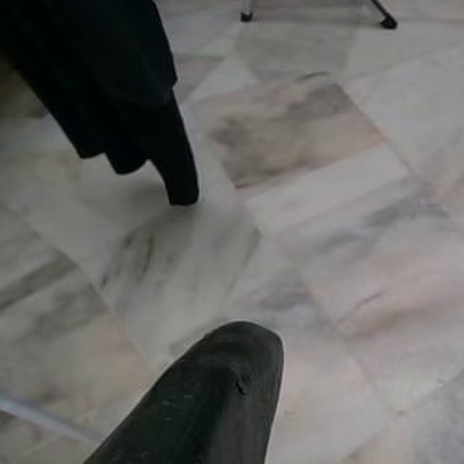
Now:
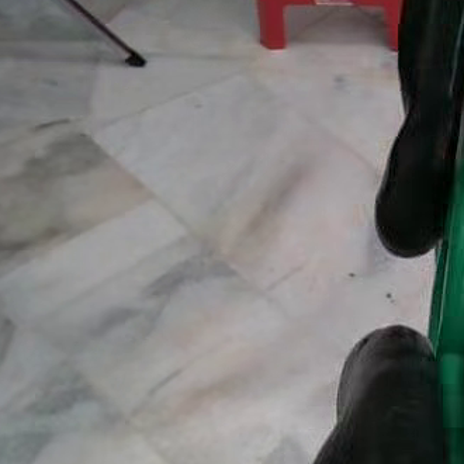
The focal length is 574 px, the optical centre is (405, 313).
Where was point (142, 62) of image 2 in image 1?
[394, 25]
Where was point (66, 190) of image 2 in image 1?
[316, 130]
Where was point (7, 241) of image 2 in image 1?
[265, 167]
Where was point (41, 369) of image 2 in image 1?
[274, 272]
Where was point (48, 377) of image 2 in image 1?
[279, 280]
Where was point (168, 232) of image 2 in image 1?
[393, 173]
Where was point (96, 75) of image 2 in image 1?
[354, 35]
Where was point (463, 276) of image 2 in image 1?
moved
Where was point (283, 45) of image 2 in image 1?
out of view
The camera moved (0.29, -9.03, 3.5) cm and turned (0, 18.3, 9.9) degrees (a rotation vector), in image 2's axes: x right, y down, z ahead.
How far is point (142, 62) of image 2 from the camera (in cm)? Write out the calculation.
In image 1: (394, 25)
Lens distortion: small
With the camera's turn undone = (394, 25) rotated by (0, -18.3, -9.9) degrees = (149, 27)
Disparity in y = 27 − 62 = -35 px
Pixels from centre = 27 − 313 = -286 px
Depth = (focal length × move down − pixels from centre × move ahead) ÷ disparity = (574 × (-9.03) − (-286) × 3.5) ÷ (-35) = (-5183.22 − (-1001)) ÷ (-35) = -4182.22 ÷ (-35) = 119.5 cm
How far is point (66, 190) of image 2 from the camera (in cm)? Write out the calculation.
In image 1: (316, 130)
Lens distortion: small
With the camera's turn undone = (316, 130) rotated by (0, -18.3, -9.9) degrees = (76, 145)
Disparity in y = 145 − 190 = -45 px
Pixels from centre = 145 − 313 = -168 px
Depth = (focal length × move down − pixels from centre × move ahead) ÷ disparity = (574 × (-9.03) − (-168) × 3.5) ÷ (-45) = (-5183.22 − (-588)) ÷ (-45) = -4595.22 ÷ (-45) = 102.1 cm
